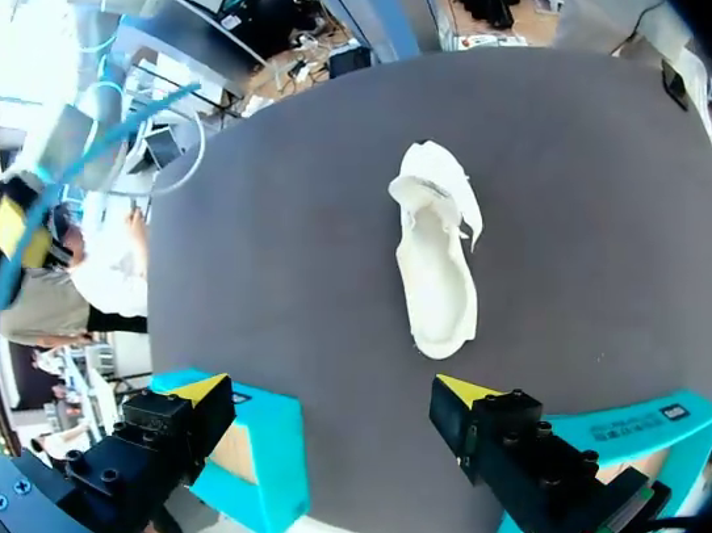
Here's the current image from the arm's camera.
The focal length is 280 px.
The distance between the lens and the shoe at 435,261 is 30.5cm.
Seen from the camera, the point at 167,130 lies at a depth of 85.7cm.
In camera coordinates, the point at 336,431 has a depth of 43.3cm.
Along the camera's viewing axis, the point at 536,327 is 32.2cm out.
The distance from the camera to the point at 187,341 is 62.7cm.
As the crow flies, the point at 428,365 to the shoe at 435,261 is 17.0cm.
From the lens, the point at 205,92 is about 150.5cm away.
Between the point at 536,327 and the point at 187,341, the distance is 77.7cm.
